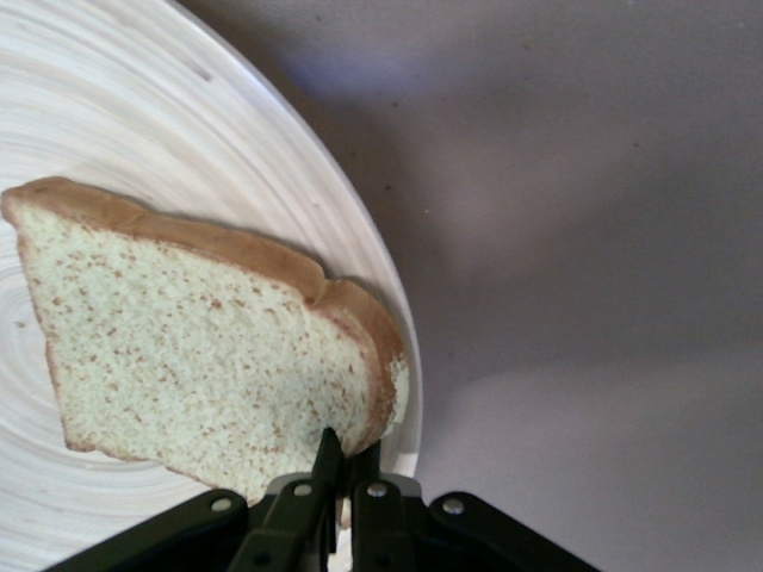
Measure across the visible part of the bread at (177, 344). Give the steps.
Real size ≈ 12.8 cm
Edges: (32, 303), (403, 410)
Apparent size = √((403 - 32)² + (410 - 303)²) = 386 px
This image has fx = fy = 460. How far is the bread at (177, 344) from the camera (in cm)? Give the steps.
Distance = focal length · real size / apparent size = 460 · 12.8 / 386 = 15.3 cm
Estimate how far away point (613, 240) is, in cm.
17.7
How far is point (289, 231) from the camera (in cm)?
14.2
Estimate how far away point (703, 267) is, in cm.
17.9
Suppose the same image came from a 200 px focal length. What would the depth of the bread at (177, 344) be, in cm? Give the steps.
Distance = focal length · real size / apparent size = 200 · 12.8 / 386 = 6.6 cm
